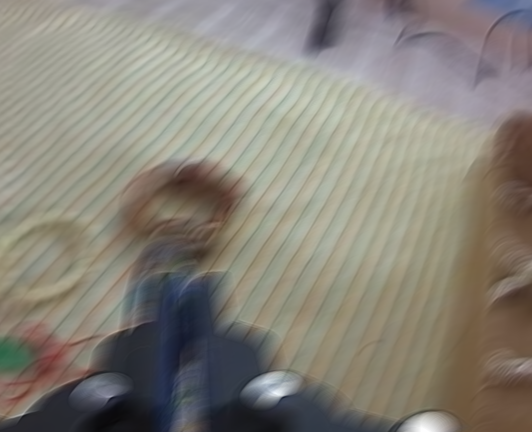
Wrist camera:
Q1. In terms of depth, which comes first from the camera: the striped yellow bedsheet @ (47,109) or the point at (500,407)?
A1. the point at (500,407)

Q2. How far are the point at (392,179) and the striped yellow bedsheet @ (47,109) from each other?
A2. 24.7 centimetres

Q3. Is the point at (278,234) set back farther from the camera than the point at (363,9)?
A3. no

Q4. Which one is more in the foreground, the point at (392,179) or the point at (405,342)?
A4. the point at (405,342)

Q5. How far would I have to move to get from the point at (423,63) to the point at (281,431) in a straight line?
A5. 42.1 centimetres

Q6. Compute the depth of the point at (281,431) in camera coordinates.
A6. 7.6 centimetres

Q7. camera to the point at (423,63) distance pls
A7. 43.1 centimetres

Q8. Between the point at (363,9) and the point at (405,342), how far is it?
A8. 35.6 centimetres

